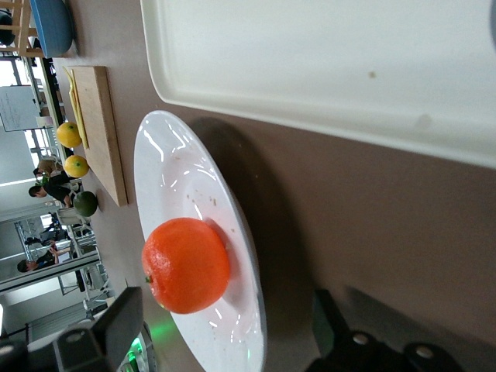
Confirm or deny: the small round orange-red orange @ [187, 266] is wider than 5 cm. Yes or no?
yes
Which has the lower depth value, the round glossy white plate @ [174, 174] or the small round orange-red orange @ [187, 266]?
small round orange-red orange
